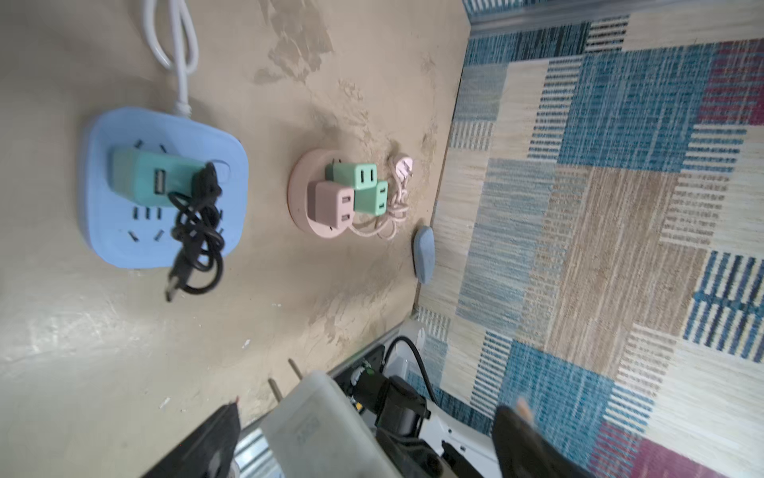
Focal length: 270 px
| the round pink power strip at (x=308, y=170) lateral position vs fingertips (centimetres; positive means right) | -7 |
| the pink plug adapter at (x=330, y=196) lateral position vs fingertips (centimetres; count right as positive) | -4 |
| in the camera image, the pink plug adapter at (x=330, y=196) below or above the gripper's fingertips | above |
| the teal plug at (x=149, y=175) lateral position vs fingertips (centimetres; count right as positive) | -14 |
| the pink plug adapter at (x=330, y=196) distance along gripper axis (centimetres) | 22 |
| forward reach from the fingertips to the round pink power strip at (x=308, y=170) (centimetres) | 24 |
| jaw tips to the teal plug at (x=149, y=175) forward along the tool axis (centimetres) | 10 |
